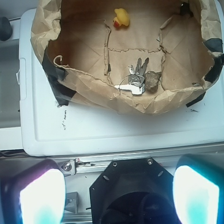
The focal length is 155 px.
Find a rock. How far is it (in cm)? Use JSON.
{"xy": [151, 80], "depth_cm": 26.1}
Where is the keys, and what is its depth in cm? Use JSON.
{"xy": [136, 80], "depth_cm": 28.0}
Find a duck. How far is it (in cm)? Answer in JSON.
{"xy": [121, 17], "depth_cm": 27.2}
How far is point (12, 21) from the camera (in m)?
0.301
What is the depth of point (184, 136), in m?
0.276
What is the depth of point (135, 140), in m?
0.277
